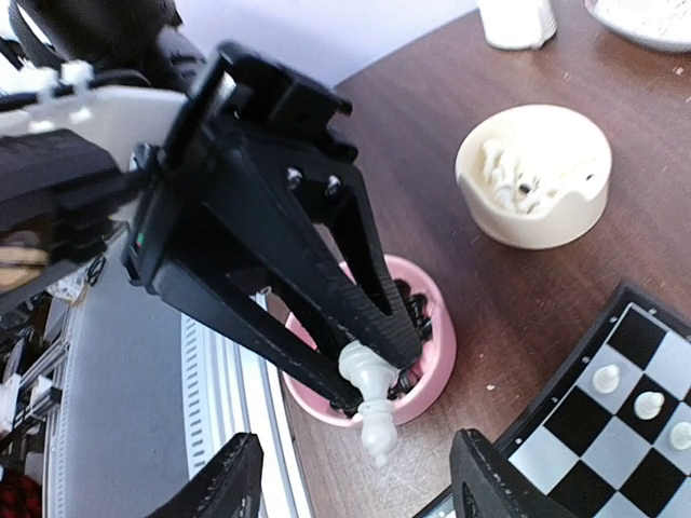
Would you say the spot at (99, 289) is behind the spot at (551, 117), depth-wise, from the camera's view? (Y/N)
Y
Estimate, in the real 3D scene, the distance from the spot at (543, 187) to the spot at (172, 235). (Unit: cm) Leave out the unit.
25.8
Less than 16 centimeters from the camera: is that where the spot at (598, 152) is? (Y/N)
N
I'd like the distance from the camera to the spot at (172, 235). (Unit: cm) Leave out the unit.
10.9
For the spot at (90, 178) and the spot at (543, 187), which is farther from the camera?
spot at (543, 187)
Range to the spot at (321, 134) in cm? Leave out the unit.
13.3
